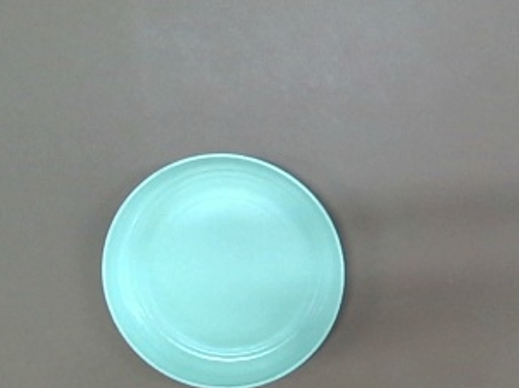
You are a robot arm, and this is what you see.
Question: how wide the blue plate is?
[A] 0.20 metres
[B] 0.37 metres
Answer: A

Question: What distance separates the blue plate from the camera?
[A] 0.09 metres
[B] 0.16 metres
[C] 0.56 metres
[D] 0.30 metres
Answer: C

